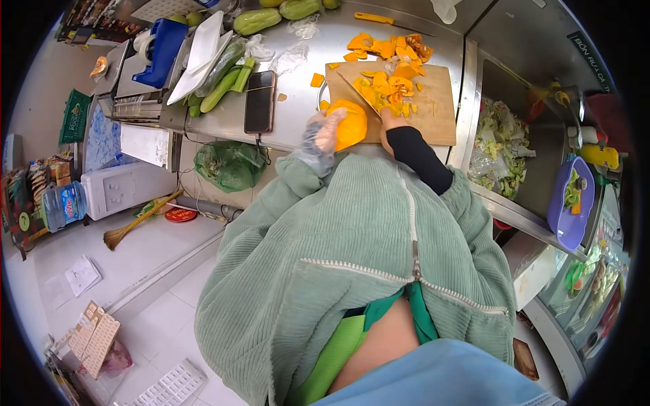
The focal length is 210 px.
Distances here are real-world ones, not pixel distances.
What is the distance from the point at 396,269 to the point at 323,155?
242 millimetres

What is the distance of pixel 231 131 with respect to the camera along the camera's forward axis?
504mm

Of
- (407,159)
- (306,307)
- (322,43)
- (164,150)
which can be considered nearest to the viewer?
(306,307)

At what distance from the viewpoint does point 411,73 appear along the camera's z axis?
13.50 inches

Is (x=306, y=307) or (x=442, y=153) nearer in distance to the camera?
(x=306, y=307)

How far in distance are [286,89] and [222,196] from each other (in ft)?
4.742

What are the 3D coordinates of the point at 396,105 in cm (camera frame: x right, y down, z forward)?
(16.6, -21.2, 38.7)

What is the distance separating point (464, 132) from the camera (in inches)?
15.52

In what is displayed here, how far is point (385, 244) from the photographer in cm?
20.1

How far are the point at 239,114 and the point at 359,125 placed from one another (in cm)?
31.9

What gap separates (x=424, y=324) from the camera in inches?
5.85

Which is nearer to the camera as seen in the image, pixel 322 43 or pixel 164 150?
pixel 322 43

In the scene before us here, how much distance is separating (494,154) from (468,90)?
0.361 meters

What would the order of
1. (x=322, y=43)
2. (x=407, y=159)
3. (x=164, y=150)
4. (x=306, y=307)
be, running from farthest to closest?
(x=164, y=150) → (x=322, y=43) → (x=407, y=159) → (x=306, y=307)

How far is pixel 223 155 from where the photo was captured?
1.262 metres

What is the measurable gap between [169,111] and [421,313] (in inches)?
27.96

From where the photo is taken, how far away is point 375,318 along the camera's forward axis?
0.150 metres

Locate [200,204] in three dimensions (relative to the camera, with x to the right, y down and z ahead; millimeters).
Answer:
(-1002, -1, 1567)

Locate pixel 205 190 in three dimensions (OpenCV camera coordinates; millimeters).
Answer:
(-972, -118, 1587)

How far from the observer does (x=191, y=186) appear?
1631 mm

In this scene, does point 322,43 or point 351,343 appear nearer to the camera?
point 351,343

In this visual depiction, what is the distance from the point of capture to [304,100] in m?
0.451

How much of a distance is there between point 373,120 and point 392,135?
0.087 meters
